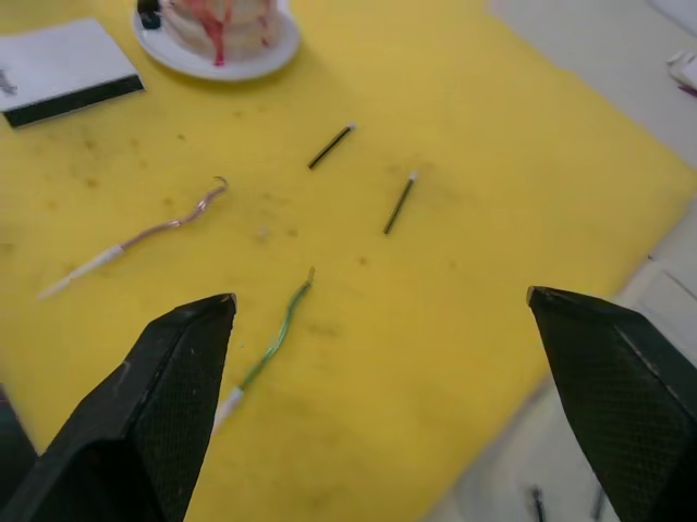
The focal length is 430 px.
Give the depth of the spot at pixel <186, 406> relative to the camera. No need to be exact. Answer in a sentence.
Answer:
The image puts the spot at pixel <186, 406> at a depth of 7 centimetres.
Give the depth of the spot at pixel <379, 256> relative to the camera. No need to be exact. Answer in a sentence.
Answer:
The image puts the spot at pixel <379, 256> at a depth of 27 centimetres.
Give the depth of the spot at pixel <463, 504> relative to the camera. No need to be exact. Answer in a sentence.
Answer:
The image puts the spot at pixel <463, 504> at a depth of 21 centimetres.
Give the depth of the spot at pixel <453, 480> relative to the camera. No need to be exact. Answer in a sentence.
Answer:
The image puts the spot at pixel <453, 480> at a depth of 22 centimetres.
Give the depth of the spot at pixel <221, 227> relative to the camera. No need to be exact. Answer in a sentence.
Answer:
The image puts the spot at pixel <221, 227> at a depth of 26 centimetres.
